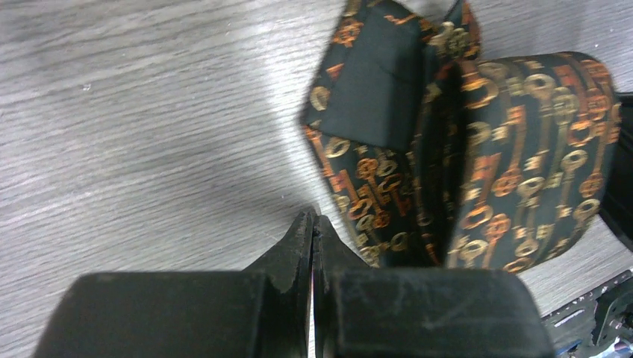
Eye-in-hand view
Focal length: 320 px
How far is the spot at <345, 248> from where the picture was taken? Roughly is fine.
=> 10 centimetres.
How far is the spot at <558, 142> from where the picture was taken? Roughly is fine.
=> 11 centimetres.
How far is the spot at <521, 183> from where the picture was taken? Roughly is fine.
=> 11 centimetres.
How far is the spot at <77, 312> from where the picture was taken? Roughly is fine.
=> 3 centimetres.
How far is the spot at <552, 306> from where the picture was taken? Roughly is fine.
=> 28 centimetres.
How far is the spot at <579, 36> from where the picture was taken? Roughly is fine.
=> 17 centimetres.
